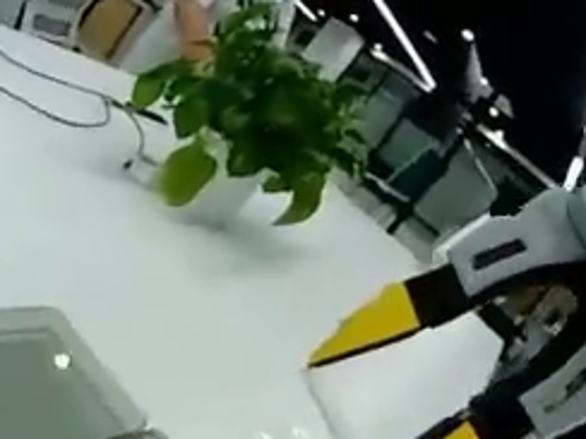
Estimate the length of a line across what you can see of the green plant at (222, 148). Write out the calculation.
Physical span ~ 27.4 cm
Opposite edges: (167, 201), (310, 65)
Span in the image = sqrt((310 - 167)**2 + (201 - 65)**2) = 197 px
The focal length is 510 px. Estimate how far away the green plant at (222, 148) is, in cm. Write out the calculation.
Depth = focal length * physical span / span in the image = 510 * 27.4 / 197 = 70.9 cm
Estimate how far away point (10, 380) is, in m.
0.259
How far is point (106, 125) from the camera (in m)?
0.806
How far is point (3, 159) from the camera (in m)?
0.489
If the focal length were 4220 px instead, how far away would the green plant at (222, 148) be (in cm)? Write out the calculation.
Depth = focal length * physical span / span in the image = 4220 * 27.4 / 197 = 586.9 cm
